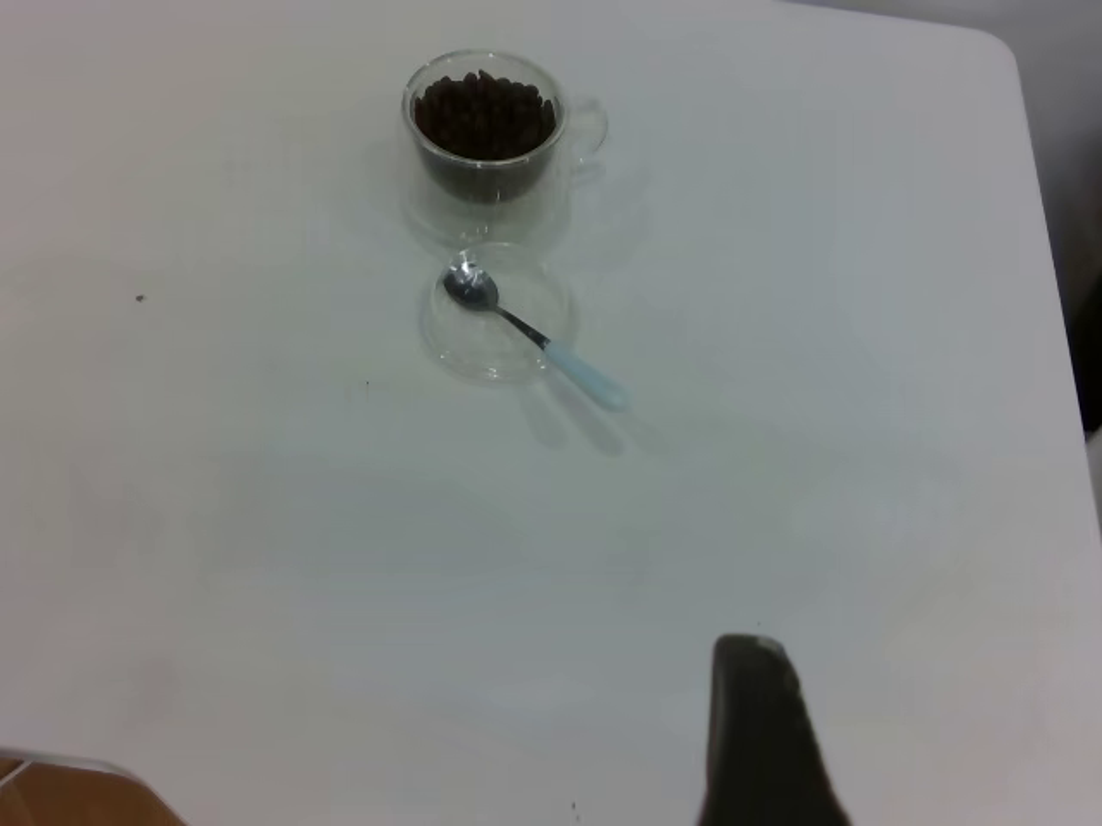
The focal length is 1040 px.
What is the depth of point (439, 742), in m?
0.449
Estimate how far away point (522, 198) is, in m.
0.576
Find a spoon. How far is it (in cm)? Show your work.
Position in the image: (469, 283)
Opposite edges: (448, 267), (615, 410)
Apparent span = sqrt((615 - 448)^2 + (410 - 267)^2) = 220 px
Actual span: about 12.6 cm
Depth = focal length * actual span / apparent span = 1040 * 12.6 / 220 = 59.6 cm
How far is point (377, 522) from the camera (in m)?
0.503
